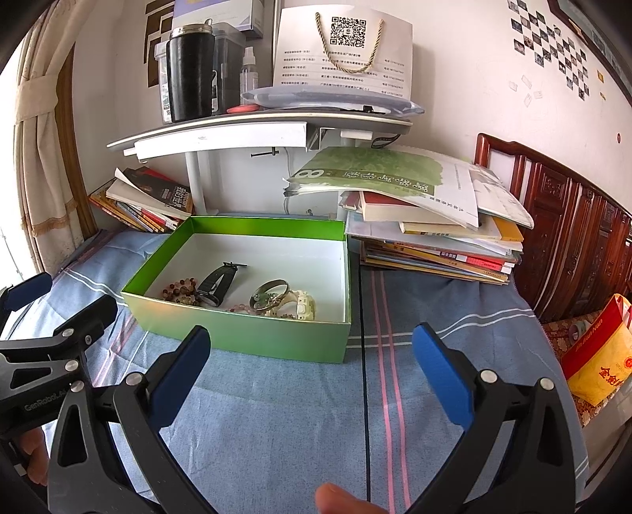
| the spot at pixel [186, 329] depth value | 25 cm |
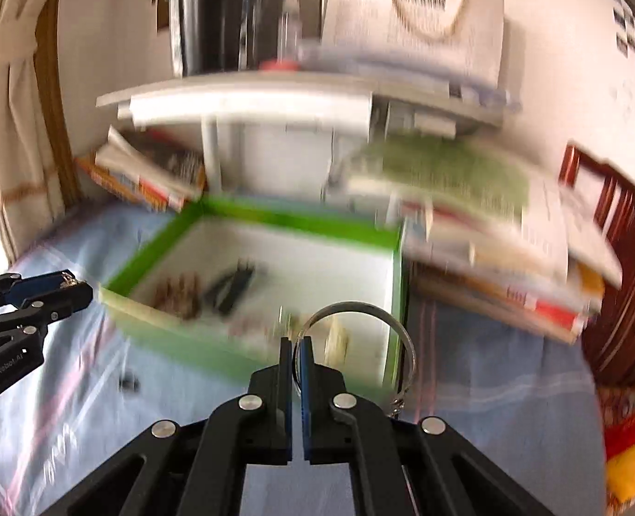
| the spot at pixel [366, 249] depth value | 36 cm |
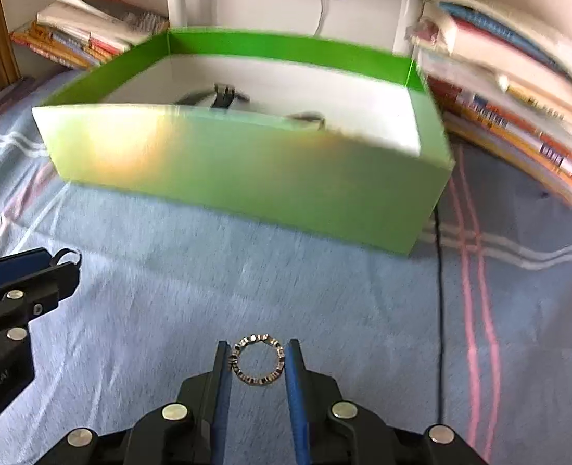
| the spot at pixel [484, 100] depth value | 24 cm |
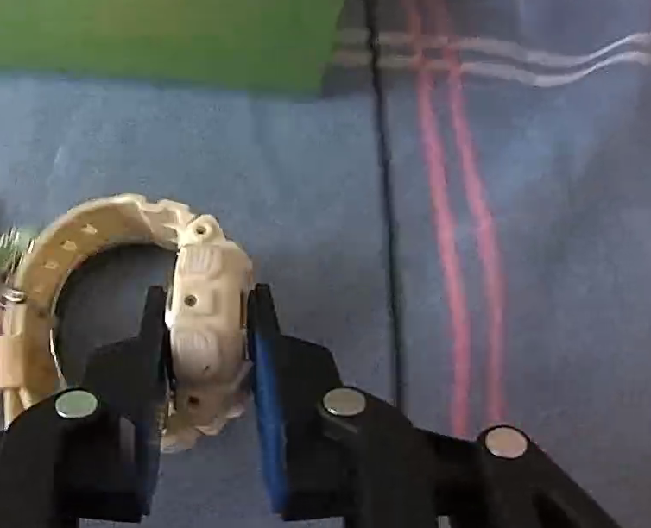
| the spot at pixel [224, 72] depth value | 18 cm |
